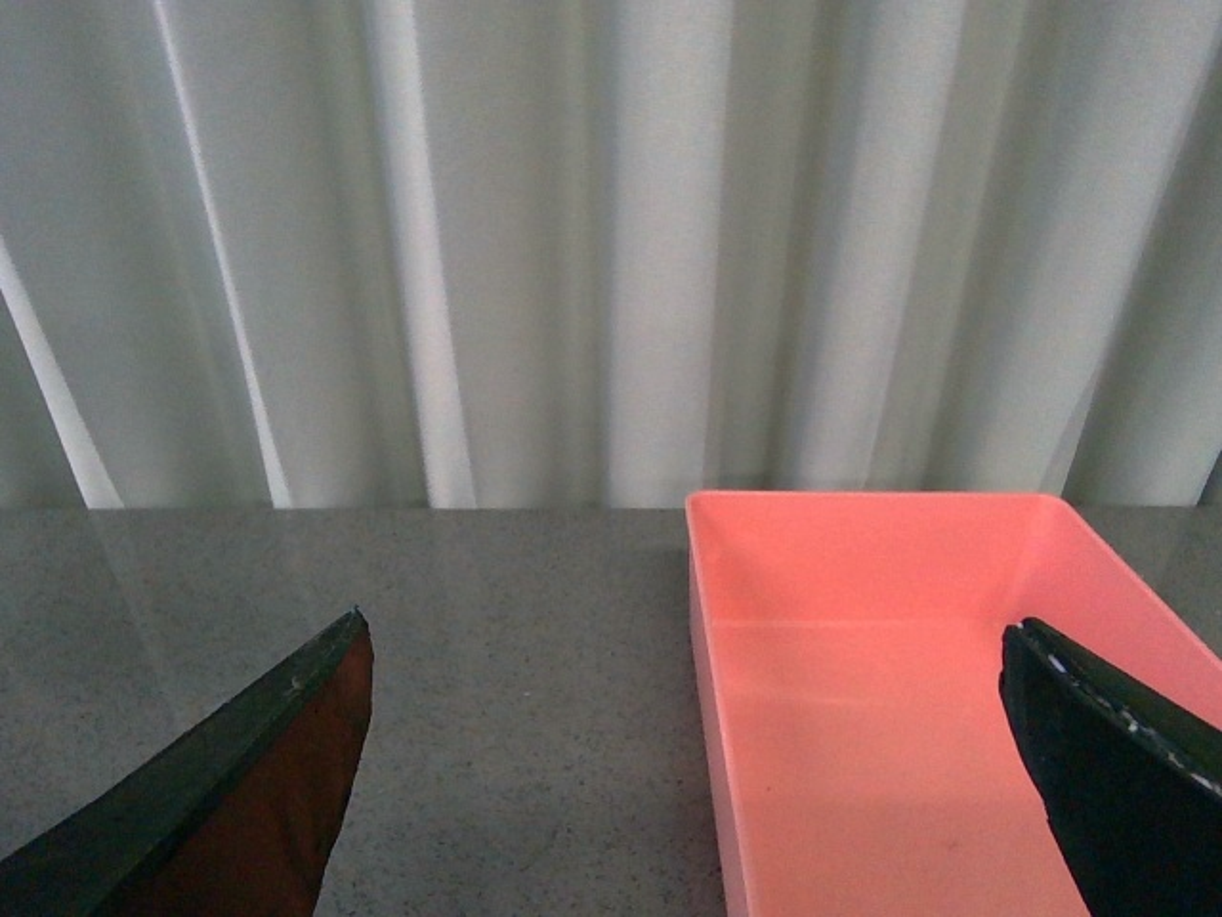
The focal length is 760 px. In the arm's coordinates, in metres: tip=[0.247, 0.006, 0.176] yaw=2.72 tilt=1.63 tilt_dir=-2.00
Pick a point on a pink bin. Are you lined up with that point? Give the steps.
Pink bin: at (879, 690)
Spot straight below the gripper: below the image
Offset right in the image ≈ 0.158 m
Offset up in the image ≈ 0.289 m
Image right, in the arm's axes = (cos(yaw), sin(yaw)) = (cos(2.72), sin(2.72)) = (-0.912, 0.409)
Image up, in the arm's axes = (-sin(yaw), cos(yaw)) = (-0.409, -0.912)
Move = offset right * image right + offset up * image up = 0.158 * (-0.912, 0.409) + 0.289 * (-0.409, -0.912) = (-0.262, -0.199) m
Target = tip + move = (0.247, 0.006) + (-0.262, -0.199) = (-0.015, -0.193) m
Distance to move = sqrt((-0.262)^2 + (-0.199)^2) = 0.329 m
Lined up (within 0.02 m)? 0.329 >= 0.02, so no
